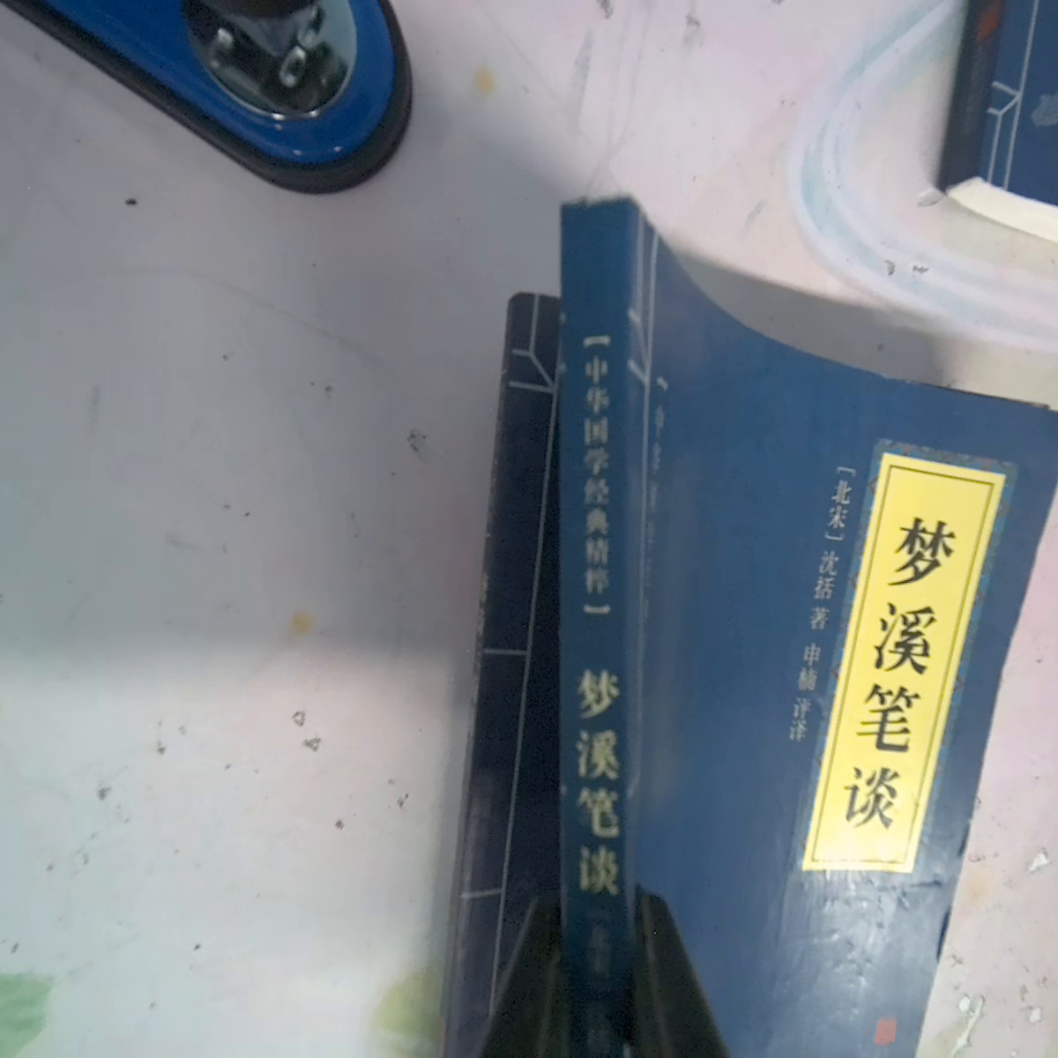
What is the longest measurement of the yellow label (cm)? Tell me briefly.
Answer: It measures roughly 9.3 centimetres.
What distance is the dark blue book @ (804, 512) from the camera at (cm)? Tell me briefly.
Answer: About 12.7 centimetres from the camera.
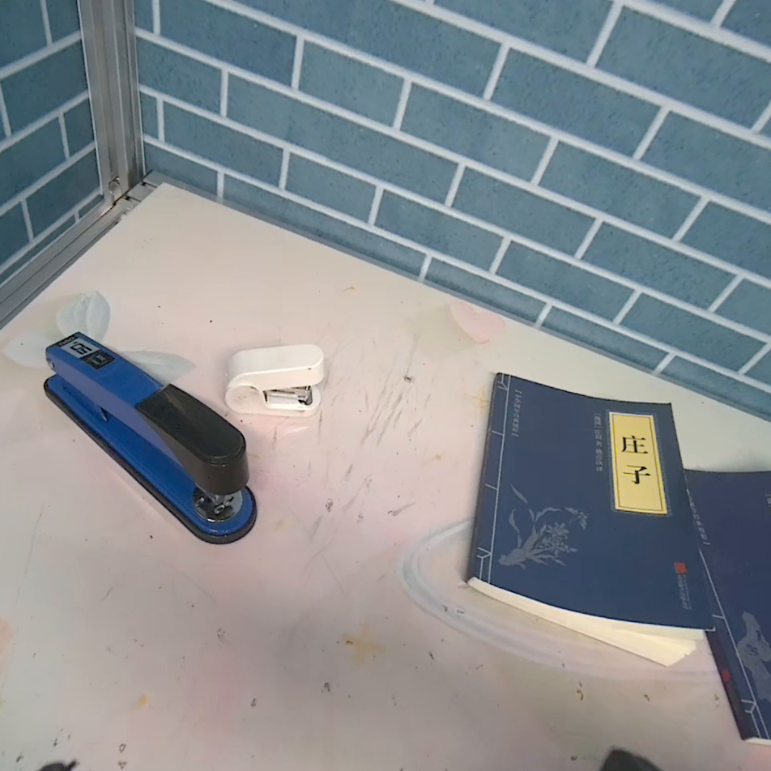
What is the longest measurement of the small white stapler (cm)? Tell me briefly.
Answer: It measures roughly 6.0 centimetres.
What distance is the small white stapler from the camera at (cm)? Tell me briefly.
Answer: About 34.5 centimetres from the camera.
